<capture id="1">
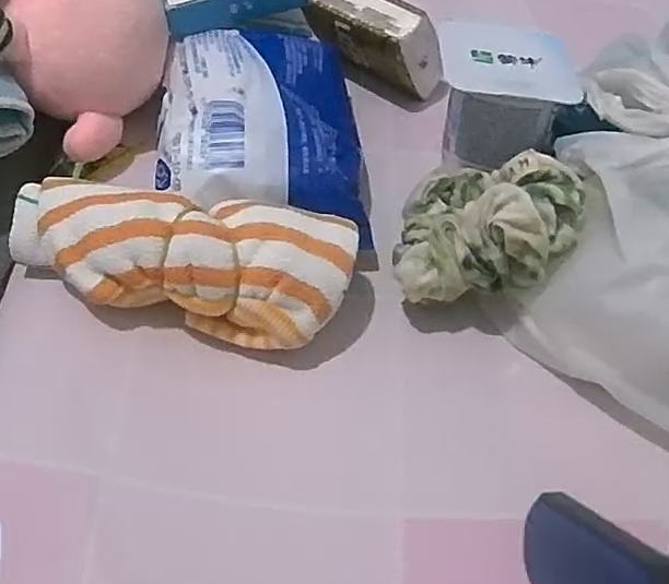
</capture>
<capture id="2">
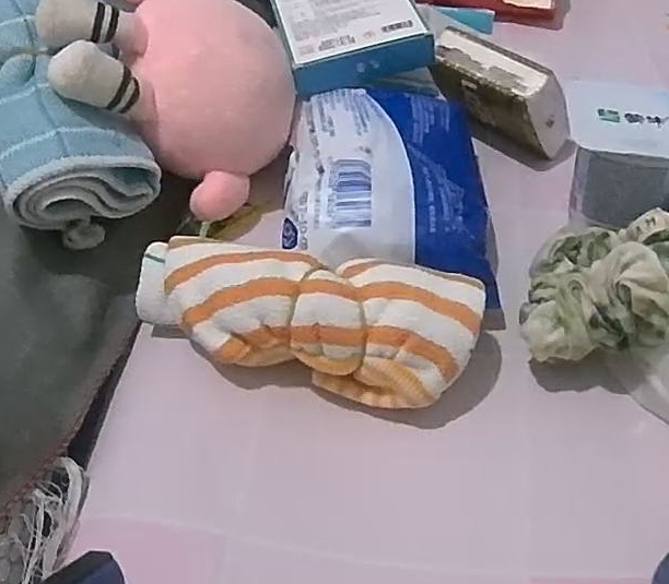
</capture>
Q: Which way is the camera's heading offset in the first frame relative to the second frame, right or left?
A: Right
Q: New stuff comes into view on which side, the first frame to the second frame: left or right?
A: Left
